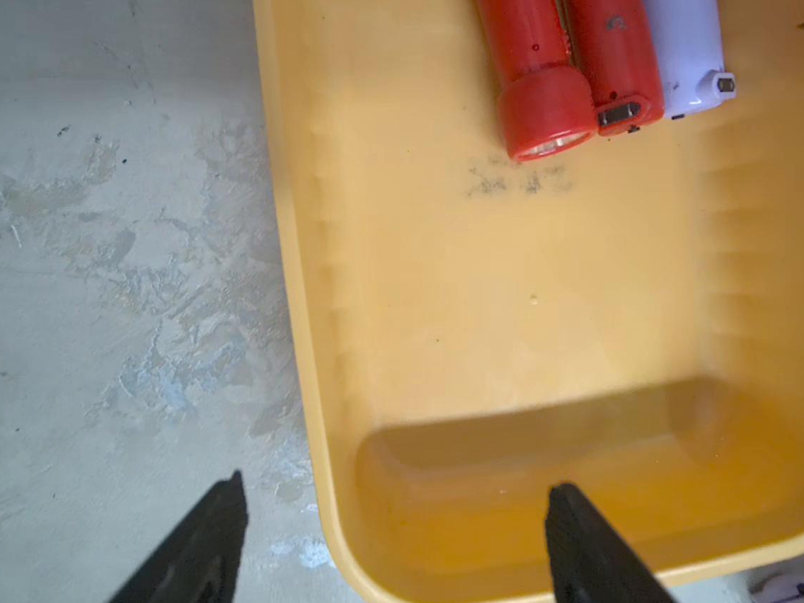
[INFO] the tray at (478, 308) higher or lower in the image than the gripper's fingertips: higher
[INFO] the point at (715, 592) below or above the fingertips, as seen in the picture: below
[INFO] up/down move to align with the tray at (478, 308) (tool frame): down 2.4 in
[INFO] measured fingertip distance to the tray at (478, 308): 6.9 in
